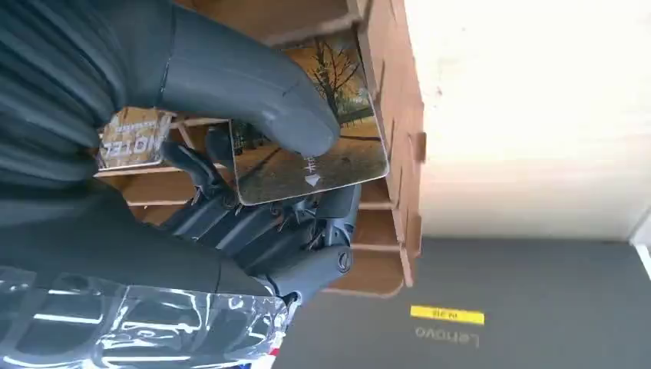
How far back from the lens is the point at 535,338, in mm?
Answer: Roughly 301 mm.
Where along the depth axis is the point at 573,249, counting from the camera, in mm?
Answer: Around 360 mm.
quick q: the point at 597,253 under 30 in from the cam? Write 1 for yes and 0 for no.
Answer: 1
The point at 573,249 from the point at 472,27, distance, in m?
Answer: I get 0.303 m.
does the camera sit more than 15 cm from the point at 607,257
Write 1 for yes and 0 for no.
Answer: 1
